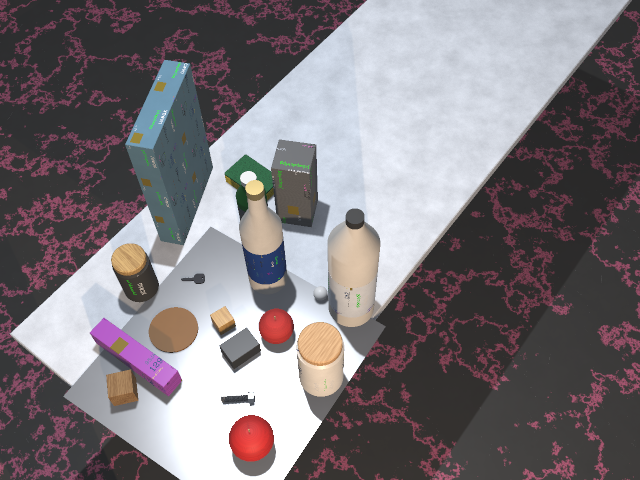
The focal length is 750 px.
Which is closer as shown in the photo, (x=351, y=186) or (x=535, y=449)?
(x=351, y=186)

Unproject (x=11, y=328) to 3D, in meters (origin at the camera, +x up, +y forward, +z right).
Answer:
(-0.267, 2.253, -0.929)

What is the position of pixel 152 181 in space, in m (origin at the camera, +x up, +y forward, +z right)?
(0.105, 1.342, -0.300)

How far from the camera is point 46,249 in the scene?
2.40 metres

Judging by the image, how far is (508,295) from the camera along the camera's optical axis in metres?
2.29

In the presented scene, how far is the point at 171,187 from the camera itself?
4.536 feet

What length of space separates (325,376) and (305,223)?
0.38m

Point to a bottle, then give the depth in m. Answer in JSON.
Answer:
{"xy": [262, 242], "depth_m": 1.297}

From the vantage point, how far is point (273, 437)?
1265 mm

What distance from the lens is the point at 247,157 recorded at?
1598 mm

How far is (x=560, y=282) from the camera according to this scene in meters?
2.31

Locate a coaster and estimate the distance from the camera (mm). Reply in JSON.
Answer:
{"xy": [173, 329], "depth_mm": 1415}

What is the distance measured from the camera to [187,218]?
1.51 metres

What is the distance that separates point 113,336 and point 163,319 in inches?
4.09

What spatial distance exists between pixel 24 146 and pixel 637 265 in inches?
82.28

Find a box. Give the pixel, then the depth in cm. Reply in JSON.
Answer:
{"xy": [171, 151], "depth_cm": 134.8}

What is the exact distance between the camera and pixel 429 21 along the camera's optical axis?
1856 mm

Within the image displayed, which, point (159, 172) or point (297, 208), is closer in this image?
point (159, 172)

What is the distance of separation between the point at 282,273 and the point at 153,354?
279 mm

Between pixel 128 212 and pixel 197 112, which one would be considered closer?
pixel 197 112
